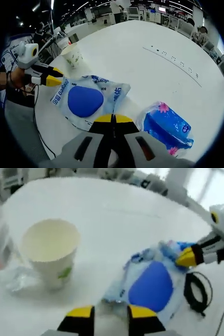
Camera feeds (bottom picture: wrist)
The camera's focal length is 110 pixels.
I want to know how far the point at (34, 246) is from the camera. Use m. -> ~0.095 metres.
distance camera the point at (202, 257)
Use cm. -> ~16.6 centimetres.
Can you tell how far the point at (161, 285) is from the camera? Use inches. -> ~6.8 inches.
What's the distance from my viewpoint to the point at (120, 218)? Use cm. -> ~33.1 centimetres.
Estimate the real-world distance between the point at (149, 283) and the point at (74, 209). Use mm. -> ~294 millimetres.
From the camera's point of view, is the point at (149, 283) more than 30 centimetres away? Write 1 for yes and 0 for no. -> 0
